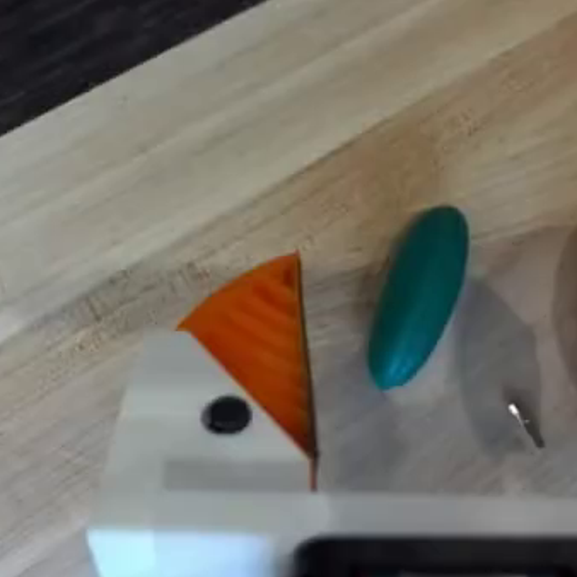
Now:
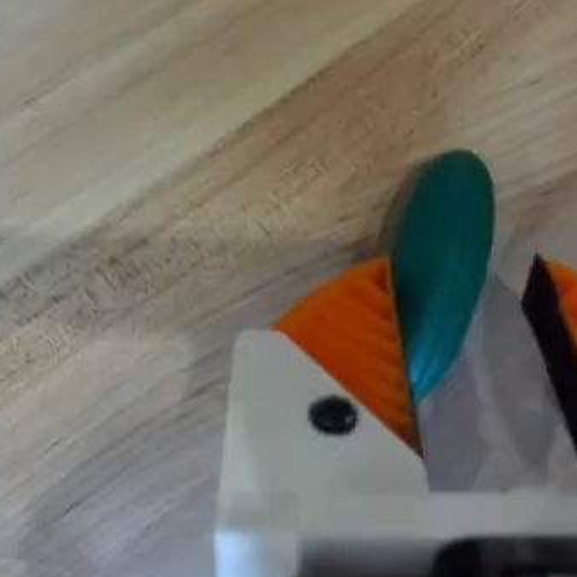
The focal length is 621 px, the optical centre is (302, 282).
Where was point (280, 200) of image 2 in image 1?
[313, 232]
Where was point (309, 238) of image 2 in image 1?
[331, 261]
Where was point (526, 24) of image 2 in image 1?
[514, 114]
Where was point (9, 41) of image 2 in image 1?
[134, 108]
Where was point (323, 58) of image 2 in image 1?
[354, 131]
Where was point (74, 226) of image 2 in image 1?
[166, 238]
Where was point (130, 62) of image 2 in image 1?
[215, 126]
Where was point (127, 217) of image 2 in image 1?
[202, 235]
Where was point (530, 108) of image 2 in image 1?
[510, 177]
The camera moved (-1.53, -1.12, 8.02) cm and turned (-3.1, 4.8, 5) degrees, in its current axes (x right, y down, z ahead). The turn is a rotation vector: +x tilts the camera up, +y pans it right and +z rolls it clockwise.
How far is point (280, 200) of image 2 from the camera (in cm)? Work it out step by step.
Match in image 1: (313, 232)
Lens distortion: small
Corrected for the turn = (313, 232) rotated by (3.1, -4.8, -5) degrees = (255, 199)
Parallax in x = 255 - 280 = -25 px
Pixels from centre = 255 - 302 = -47 px
Depth = (focal length * move right - pixels from centre * move ahead) / parallax = (621 * (-1.53) - (-47) * 8.02) / (-25) = (-950.13 - (-376.94)) / (-25) = -573.19 / (-25) = 22.9 cm
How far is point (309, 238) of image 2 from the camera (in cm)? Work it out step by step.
Match in image 1: (331, 261)
Lens distortion: small
Corrected for the turn = (331, 261) rotated by (3.1, -4.8, -5) degrees = (276, 227)
Parallax in x = 276 - 309 = -33 px
Pixels from centre = 276 - 302 = -26 px
Depth = (focal length * move right - pixels from centre * move ahead) / parallax = (621 * (-1.53) - (-26) * 8.02) / (-33) = (-950.13 - (-208.52)) / (-33) = -741.61 / (-33) = 22.5 cm
